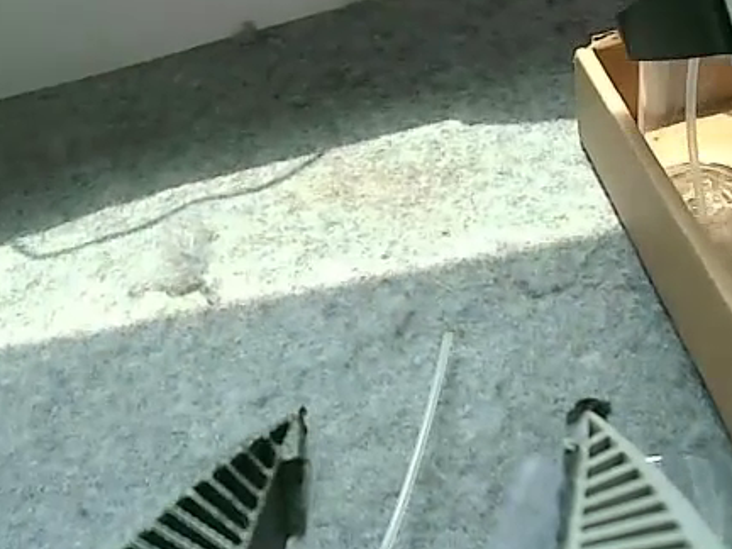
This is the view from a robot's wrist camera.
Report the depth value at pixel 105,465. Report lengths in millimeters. About 254 mm from the camera.
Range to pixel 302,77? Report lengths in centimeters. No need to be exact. Estimated at 38 cm.
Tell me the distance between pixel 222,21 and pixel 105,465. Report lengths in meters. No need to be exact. Roughly 0.25 m in a straight line.
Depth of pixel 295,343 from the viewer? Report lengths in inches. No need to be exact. I'd say 11 in.
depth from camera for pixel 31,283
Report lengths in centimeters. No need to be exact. The camera is 32 cm from pixel 31,283.
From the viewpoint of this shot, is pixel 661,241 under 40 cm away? Yes
